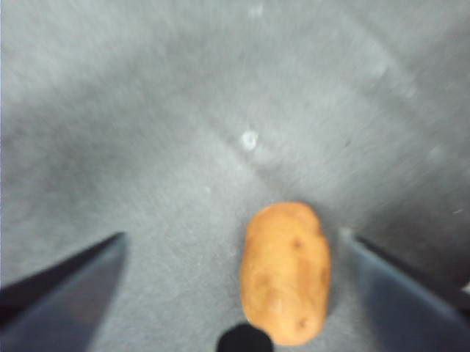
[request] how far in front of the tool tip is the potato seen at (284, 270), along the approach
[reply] That'd be 56 mm.
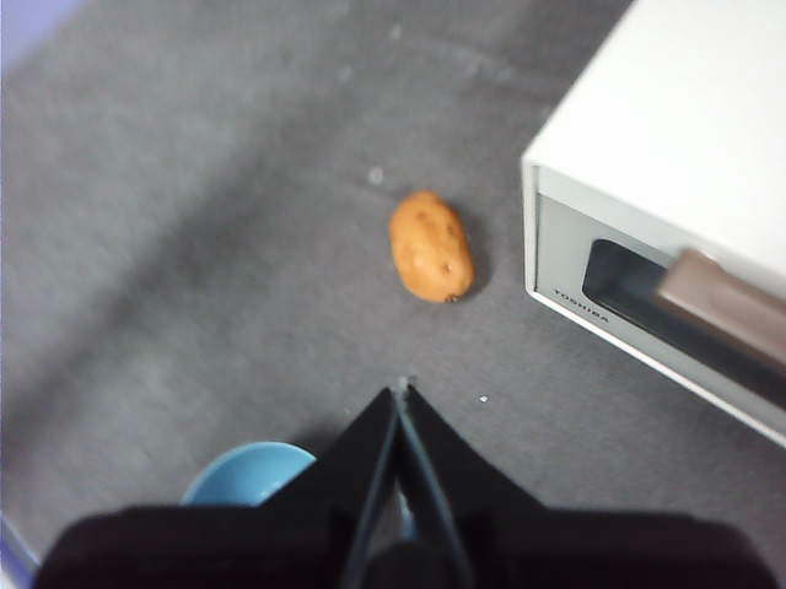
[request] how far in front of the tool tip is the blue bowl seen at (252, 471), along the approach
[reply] That'd be 212 mm.
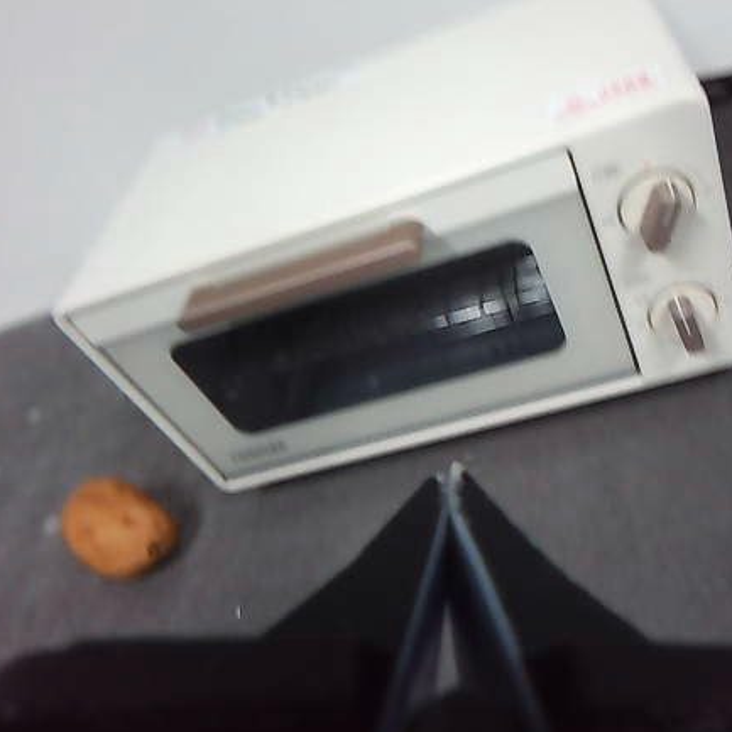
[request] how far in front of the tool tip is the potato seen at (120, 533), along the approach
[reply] That'd be 316 mm.
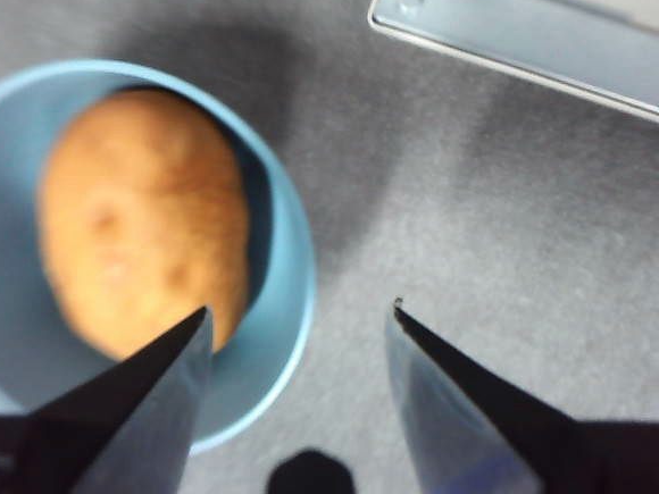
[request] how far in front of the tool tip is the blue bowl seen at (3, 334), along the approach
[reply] That'd be 30 mm.
